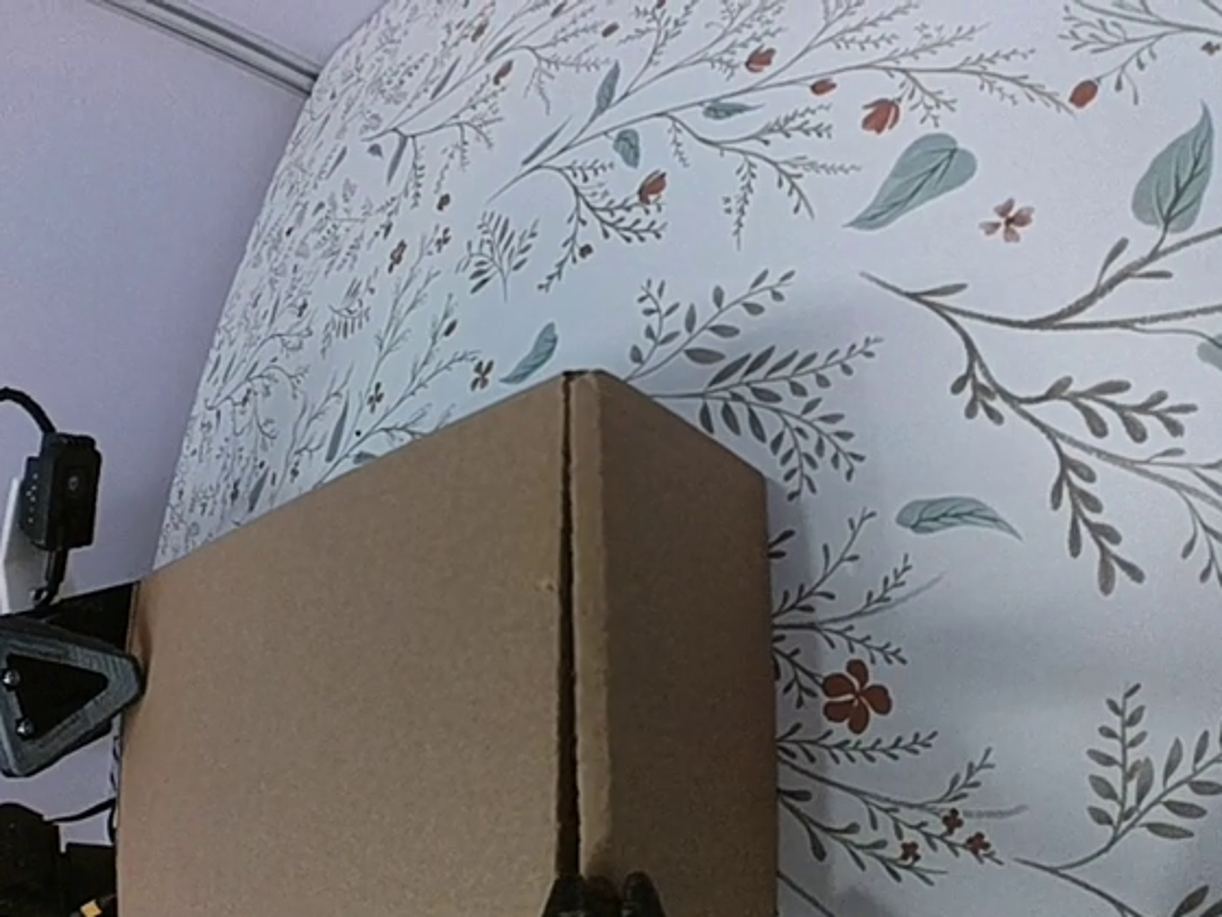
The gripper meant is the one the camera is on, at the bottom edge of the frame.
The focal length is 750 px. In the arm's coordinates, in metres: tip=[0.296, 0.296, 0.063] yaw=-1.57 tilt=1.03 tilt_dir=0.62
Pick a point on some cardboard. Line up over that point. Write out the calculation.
Cardboard: pixel (463, 677)
Where the gripper would land: (727, 876)
Error right in the picture: about -0.028 m
Error up in the picture: about 0.035 m
Picture right, in the arm's axes = (cos(yaw), sin(yaw)) = (cos(-1.57), sin(-1.57)) = (0.001, -1.000)
Picture up, in the arm's axes = (-sin(yaw), cos(yaw)) = (1.000, 0.001)
Move = error right * picture right + error up * picture up = -0.028 * (0.001, -1.000) + 0.035 * (1.000, 0.001) = (0.035, 0.028) m
New position = tip + move = (0.296, 0.296) + (0.035, 0.028) = (0.331, 0.324) m
Distance to move = sqrt(0.035^2 + 0.028^2) = 0.045 m
Lined up before moving (within 0.02 m)? 0.045 >= 0.02, so no
